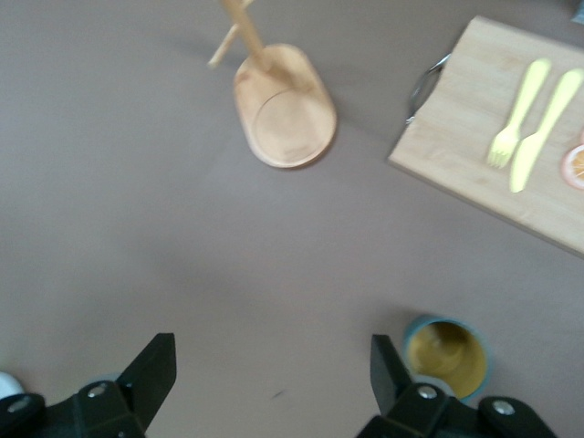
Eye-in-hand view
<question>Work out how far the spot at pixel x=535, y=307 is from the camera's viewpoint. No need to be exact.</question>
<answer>17 inches.</answer>
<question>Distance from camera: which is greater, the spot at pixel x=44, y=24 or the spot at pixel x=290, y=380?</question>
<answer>The spot at pixel x=44, y=24.</answer>
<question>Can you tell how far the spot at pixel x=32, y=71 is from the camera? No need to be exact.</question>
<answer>28 inches.</answer>
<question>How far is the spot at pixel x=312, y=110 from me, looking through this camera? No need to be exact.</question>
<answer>21 inches.</answer>
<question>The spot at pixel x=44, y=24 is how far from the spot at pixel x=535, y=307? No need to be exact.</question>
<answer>40 inches.</answer>
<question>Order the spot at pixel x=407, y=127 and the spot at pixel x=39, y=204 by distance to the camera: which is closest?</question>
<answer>The spot at pixel x=407, y=127.</answer>
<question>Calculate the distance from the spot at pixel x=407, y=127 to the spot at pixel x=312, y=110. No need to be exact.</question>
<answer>6 inches.</answer>
